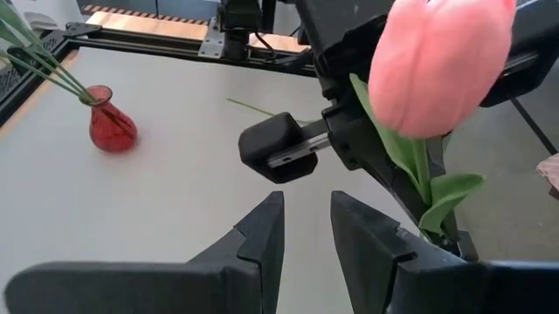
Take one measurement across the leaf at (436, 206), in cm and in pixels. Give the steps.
True size: about 3.4 cm
Edge pixels: (420, 227), (462, 174)
Size in the image = sqrt((462 - 420)^2 + (227 - 174)^2) = 68 px
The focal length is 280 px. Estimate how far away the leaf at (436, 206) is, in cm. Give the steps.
Depth = focal length * true size / size in the image = 280 * 3.4 / 68 = 14.0 cm
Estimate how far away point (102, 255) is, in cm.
36.6
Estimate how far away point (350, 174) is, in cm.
50.4
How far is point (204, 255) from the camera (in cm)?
6.1
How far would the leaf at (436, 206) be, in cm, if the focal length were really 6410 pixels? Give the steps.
Depth = focal length * true size / size in the image = 6410 * 3.4 / 68 = 320.5 cm
